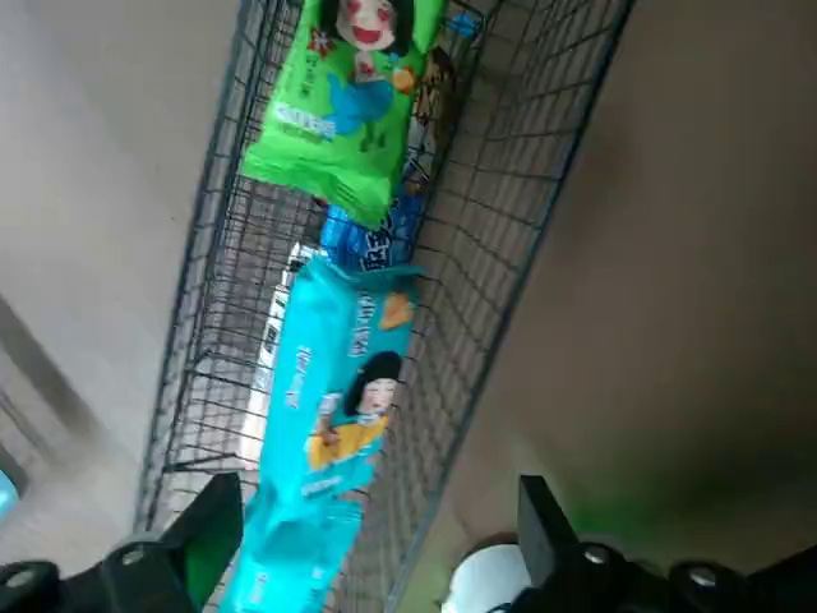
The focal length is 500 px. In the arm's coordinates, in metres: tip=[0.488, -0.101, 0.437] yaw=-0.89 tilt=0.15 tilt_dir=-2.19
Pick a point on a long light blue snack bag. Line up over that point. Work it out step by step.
Long light blue snack bag: at (335, 408)
Spot straight below the gripper: (385, 403)
Error right in the image ≈ -0.019 m
Error up in the image ≈ 0.009 m
Image right, in the arm's axes = (cos(yaw), sin(yaw)) = (cos(-0.89), sin(-0.89)) = (0.629, -0.777)
Image up, in the arm's axes = (-sin(yaw), cos(yaw)) = (0.777, 0.629)
Move = error right * image right + error up * image up = -0.019 * (0.629, -0.777) + 0.009 * (0.777, 0.629) = (-0.005, 0.020) m
Target = tip + move = (0.488, -0.101) + (-0.005, 0.020) = (0.483, -0.081) m
Distance to move = sqrt((-0.005)^2 + 0.020^2) = 0.021 m
Lined up to begin with (within 0.02 m)? 0.021 >= 0.02, so no
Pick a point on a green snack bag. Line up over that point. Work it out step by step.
Green snack bag: at (346, 101)
Spot straight below the gripper: (385, 403)
Error right in the image ≈ -0.009 m
Error up in the image ≈ 0.117 m
Image right, in the arm's axes = (cos(yaw), sin(yaw)) = (cos(-0.89), sin(-0.89)) = (0.629, -0.777)
Image up, in the arm's axes = (-sin(yaw), cos(yaw)) = (0.777, 0.629)
Move = error right * image right + error up * image up = -0.009 * (0.629, -0.777) + 0.117 * (0.777, 0.629) = (0.085, 0.081) m
Target = tip + move = (0.488, -0.101) + (0.085, 0.081) = (0.573, -0.020) m
Distance to move = sqrt(0.085^2 + 0.081^2) = 0.117 m
Lined up to begin with (within 0.02 m)? 0.117 >= 0.02, so no
